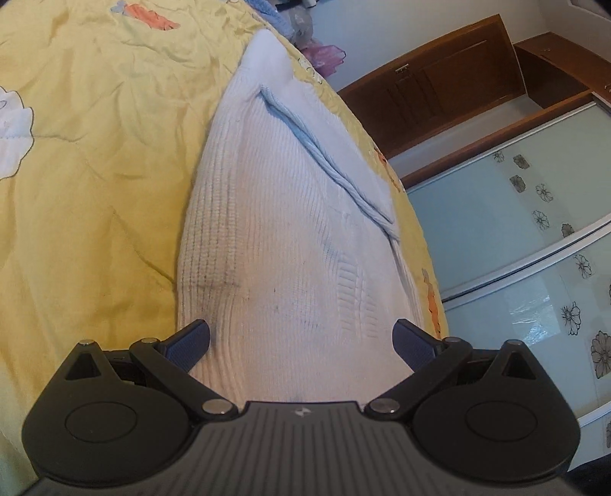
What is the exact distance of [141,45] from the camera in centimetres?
17.1

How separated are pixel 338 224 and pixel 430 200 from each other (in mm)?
1398

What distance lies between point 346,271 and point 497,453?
0.911 ft

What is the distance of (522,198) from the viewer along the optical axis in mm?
1109

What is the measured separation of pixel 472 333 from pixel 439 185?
900mm

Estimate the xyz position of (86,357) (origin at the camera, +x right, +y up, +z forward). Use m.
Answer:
(-0.073, -0.035, 0.072)

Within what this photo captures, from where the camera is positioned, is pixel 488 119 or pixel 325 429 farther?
pixel 488 119

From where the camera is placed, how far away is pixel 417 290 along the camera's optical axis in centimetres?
60.9

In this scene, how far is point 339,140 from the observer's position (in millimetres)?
471

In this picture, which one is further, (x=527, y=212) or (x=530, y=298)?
(x=527, y=212)

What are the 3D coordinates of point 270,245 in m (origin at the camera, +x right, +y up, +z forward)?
(-0.024, 0.006, 0.223)

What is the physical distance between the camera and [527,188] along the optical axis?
1103 millimetres

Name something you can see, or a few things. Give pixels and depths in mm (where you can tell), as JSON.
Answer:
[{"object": "pale blue band", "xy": [314, 149]}, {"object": "sweater", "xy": [290, 244], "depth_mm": 246}]

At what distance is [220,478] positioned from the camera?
3.8 centimetres

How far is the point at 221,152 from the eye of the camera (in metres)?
0.190

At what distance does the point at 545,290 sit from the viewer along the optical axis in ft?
2.802

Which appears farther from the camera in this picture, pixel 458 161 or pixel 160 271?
pixel 458 161

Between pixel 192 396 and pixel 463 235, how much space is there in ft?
4.929
